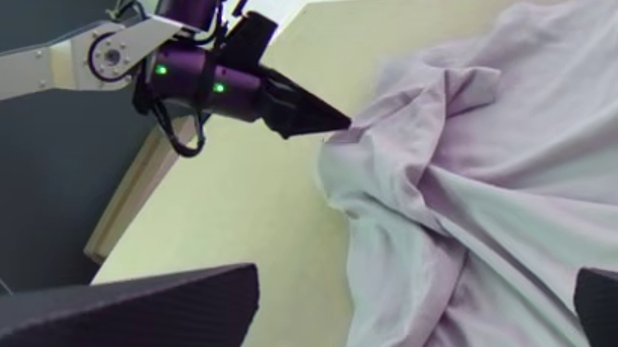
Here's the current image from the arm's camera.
[request] For this image, determine the depth of the point at (x=168, y=192). I need it in inches.
[reply] The camera is 30.8 inches from the point at (x=168, y=192).
[request] For this image, determine the depth of the point at (x=333, y=24). I need it in inches.
[reply] The camera is 31.1 inches from the point at (x=333, y=24).
[request] For this image, determine the depth of the point at (x=115, y=189). I need it in inches.
[reply] The camera is 64.8 inches from the point at (x=115, y=189).
[request] For this image, determine the depth of the point at (x=15, y=103). I need it in inches.
[reply] The camera is 55.7 inches from the point at (x=15, y=103).
[request] For this image, determine the depth of the point at (x=29, y=101). I need it in inches.
[reply] The camera is 56.9 inches from the point at (x=29, y=101).
[request] For this image, determine the depth of the point at (x=526, y=127). I need it in inches.
[reply] The camera is 17.0 inches from the point at (x=526, y=127).
[request] The point at (x=269, y=24) — depth in inches?
[reply] Around 18.9 inches.
